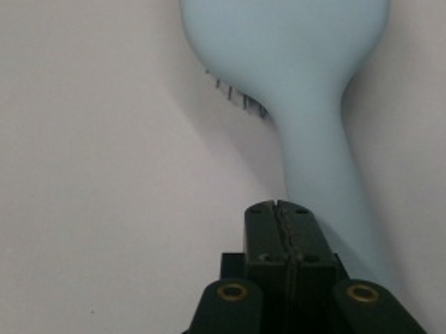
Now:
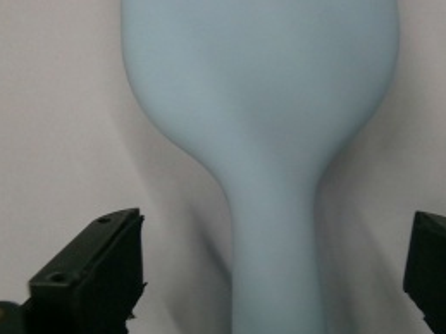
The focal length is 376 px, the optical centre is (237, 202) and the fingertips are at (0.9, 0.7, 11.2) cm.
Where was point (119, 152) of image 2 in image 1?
[177, 116]
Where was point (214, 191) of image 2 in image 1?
[258, 135]
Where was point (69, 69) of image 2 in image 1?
[132, 61]
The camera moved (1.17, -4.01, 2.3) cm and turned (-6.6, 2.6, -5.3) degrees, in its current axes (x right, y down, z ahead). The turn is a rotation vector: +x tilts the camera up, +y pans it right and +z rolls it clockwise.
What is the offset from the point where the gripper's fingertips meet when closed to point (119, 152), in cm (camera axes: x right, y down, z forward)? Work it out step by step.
Match in image 1: (177, 116)
Lens distortion: small
Corrected for the turn = (177, 116) rotated by (6.6, -2.6, 5.3) degrees = (168, 62)
Shift in y = 62 - 152 = -90 px
Pixels from centre = 62 - 202 = -140 px
Depth = (focal length * move down - pixels from centre * move ahead) / shift = (376 * (-4.01) - (-140) * 2.3) / (-90) = (-1507.76 - (-322)) / (-90) = -1185.76 / (-90) = 13.2 cm
Right of the camera = (x - centre x) * depth / focal length = (119 - 237) * 13.2 / 376 = -4.1 cm
Down from the camera = (y - centre y) * depth / focal length = (152 - 202) * 13.2 / 376 = -1.8 cm
Offset = (right, down, depth) - fingertips = (-4.1, -1.8, 13.2) - (0.9, 0.7, 11.2) = (-5.0, -2.5, 2.0) cm
Between the fingers? no
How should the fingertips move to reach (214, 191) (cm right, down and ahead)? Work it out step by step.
Match in image 1: (258, 135)
Lens distortion: small
Corrected for the turn = (258, 135) rotated by (6.6, -2.6, 5.3) degrees = (250, 91)
Shift in y = 91 - 191 = -100 px
Pixels from centre = 91 - 202 = -111 px
Depth = (focal length * move down - pixels from centre * move ahead) / shift = (376 * (-4.01) - (-111) * 2.3) / (-100) = (-1507.76 - (-255.3)) / (-100) = -1252.46 / (-100) = 12.5 cm
Right of the camera = (x - centre x) * depth / focal length = (214 - 237) * 12.5 / 376 = -0.8 cm
Down from the camera = (y - centre y) * depth / focal length = (191 - 202) * 12.5 / 376 = -0.4 cm
Offset = (right, down, depth) - fingertips = (-0.8, -0.4, 12.5) - (0.9, 0.7, 11.2) = (-1.7, -1.1, 1.3) cm
Between the fingers? no
